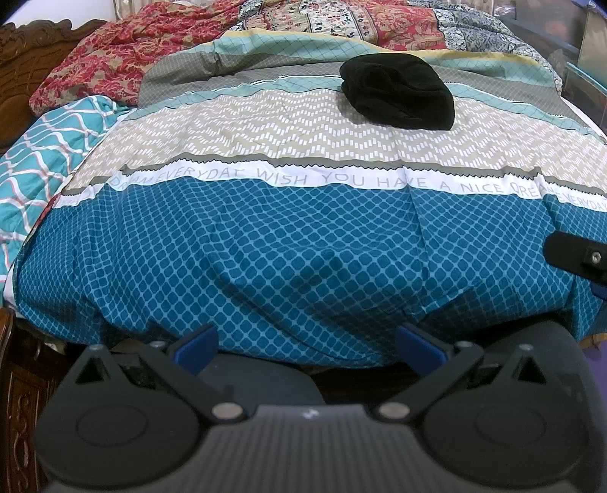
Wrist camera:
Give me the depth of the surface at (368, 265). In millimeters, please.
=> around 231 millimeters
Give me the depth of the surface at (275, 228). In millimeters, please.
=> around 269 millimeters
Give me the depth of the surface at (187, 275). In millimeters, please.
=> around 247 millimeters
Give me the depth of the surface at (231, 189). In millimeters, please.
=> around 314 millimeters
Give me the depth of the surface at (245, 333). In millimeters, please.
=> around 247 millimeters
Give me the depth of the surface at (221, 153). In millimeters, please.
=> around 369 millimeters
